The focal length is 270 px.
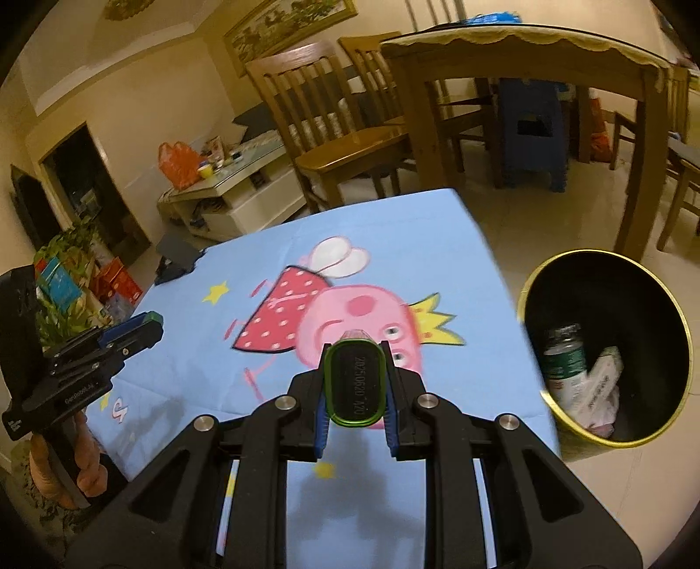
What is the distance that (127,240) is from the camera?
8.791 ft

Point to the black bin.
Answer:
(645, 328)

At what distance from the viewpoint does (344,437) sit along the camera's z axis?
16.0cm

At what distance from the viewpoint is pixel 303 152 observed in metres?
1.063

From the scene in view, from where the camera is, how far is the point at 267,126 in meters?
2.600

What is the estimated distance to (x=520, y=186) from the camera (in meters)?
1.166

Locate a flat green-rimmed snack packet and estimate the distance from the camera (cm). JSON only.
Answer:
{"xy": [355, 383], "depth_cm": 9.4}

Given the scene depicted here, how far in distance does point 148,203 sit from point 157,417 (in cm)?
332.7

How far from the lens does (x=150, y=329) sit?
162 mm

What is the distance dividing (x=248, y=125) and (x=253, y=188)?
211.9 centimetres

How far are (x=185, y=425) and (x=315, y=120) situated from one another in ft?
3.843

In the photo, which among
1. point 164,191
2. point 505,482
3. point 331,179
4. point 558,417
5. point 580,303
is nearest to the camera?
point 505,482

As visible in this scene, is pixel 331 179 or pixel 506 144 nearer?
pixel 331 179

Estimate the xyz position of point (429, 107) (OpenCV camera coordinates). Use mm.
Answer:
(216, -497, 627)

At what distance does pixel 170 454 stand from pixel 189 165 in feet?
6.917

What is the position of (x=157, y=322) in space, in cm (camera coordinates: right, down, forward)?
(-15.5, 3.2, 17.0)

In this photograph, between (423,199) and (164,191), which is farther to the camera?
(164,191)

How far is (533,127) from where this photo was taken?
931 mm

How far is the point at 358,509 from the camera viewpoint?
0.389 ft

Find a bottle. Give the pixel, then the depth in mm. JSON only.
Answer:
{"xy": [562, 354], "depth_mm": 272}
